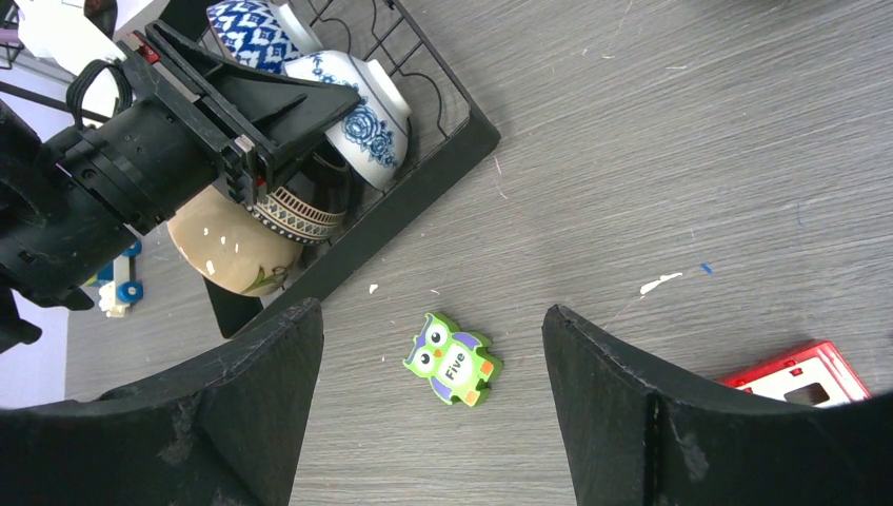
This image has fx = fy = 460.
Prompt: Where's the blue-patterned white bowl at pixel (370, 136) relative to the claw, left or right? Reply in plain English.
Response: With the gripper as reference, the blue-patterned white bowl at pixel (370, 136) sits to the left.

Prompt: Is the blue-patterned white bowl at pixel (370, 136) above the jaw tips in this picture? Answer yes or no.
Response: Yes.

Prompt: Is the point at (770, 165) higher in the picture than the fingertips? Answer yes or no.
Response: Yes.

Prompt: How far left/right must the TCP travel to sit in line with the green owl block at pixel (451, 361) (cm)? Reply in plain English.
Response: The left/right gap between the gripper fingers and the green owl block at pixel (451, 361) measures 1.1 centimeters to the right.

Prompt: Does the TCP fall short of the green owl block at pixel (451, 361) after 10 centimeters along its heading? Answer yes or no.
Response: no

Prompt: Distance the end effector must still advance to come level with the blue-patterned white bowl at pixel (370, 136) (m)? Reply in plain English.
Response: Only counting the approach direction, the blue-patterned white bowl at pixel (370, 136) is forward of the fingertip plane by 0.187 meters.

